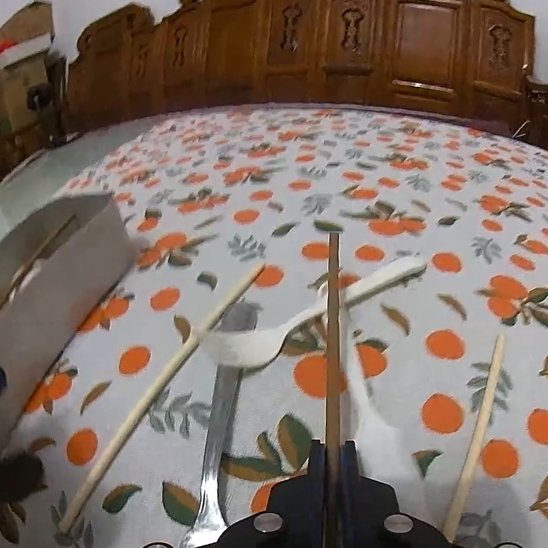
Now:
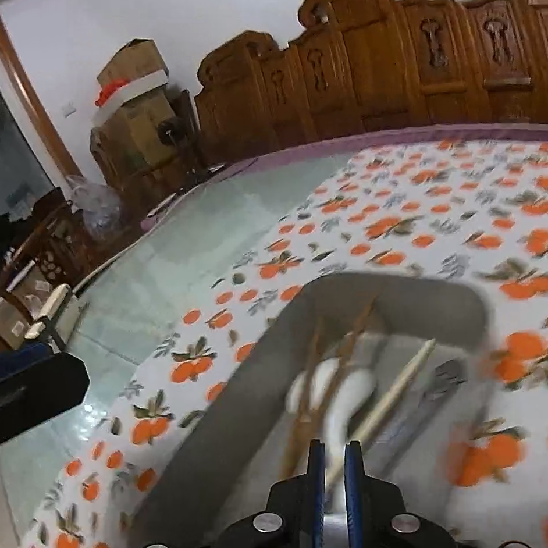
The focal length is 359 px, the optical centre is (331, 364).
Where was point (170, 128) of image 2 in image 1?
[38, 94]
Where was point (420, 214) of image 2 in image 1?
[165, 165]
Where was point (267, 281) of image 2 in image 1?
hidden
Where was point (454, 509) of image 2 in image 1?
[71, 347]
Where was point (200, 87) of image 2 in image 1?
[77, 55]
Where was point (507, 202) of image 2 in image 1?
[240, 151]
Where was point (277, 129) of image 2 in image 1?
[131, 101]
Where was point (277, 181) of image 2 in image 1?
[94, 147]
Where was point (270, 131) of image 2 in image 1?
[125, 103]
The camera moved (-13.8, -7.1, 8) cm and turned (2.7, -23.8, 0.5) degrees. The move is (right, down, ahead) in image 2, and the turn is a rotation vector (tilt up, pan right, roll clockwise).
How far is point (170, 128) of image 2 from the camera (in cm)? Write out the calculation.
Same point in image 1: (38, 94)
Lens distortion: too large to triangulate
Depth by eye ≈ 132.3 cm
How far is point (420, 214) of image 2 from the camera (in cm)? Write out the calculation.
Same point in image 1: (165, 165)
Lens distortion: too large to triangulate
Depth by eye ≈ 35.3 cm
